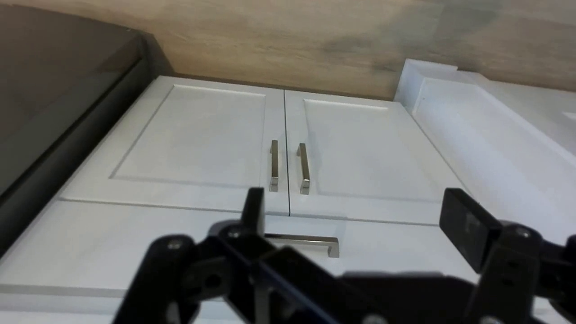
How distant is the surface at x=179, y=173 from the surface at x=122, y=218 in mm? Approximately 144 mm.
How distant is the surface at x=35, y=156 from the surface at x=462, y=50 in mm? Approximately 1190 mm.
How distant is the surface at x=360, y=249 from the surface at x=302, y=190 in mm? Approximately 156 mm.
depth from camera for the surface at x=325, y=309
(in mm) Maybe 73 mm.
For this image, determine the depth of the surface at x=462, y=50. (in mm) About 1095 mm.
